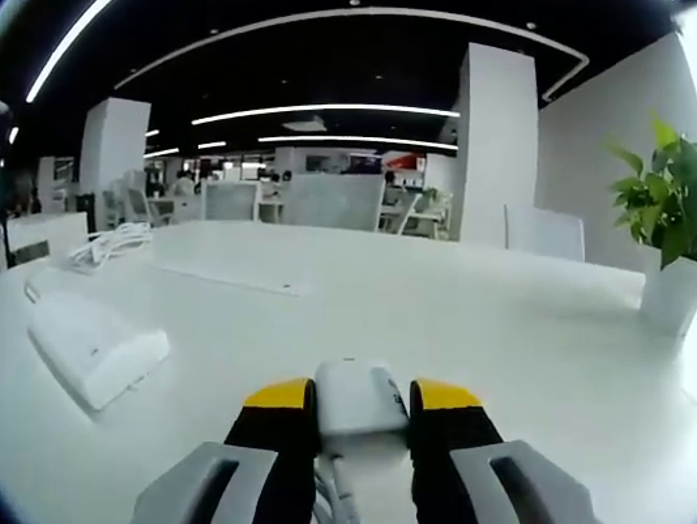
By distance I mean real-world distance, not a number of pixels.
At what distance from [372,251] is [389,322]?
13.64 inches

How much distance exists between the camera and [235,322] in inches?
9.99

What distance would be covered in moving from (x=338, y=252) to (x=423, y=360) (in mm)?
389

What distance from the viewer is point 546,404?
144 mm

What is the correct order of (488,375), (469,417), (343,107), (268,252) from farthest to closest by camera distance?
(343,107)
(268,252)
(488,375)
(469,417)

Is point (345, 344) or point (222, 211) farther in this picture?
point (222, 211)

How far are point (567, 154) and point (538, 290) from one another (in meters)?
2.653

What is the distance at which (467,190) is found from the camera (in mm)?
2349

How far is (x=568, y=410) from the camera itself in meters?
0.131

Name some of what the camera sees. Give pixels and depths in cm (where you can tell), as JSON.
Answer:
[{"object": "white power strip", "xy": [94, 346]}, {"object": "potted plant", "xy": [681, 231]}, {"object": "worktop", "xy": [496, 344], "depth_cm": 23.6}, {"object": "white charger", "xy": [360, 399], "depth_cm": 9.3}]

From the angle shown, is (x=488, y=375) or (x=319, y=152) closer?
(x=488, y=375)

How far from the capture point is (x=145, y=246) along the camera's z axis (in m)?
0.516

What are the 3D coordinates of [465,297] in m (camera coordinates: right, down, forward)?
(0.165, 0.050, 0.363)

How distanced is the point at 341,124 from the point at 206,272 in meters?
4.315

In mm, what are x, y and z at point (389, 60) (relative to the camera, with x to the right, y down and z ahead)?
(449, -2375, 2598)

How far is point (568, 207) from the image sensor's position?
6.532ft

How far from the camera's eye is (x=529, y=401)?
0.494ft

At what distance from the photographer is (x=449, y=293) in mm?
377
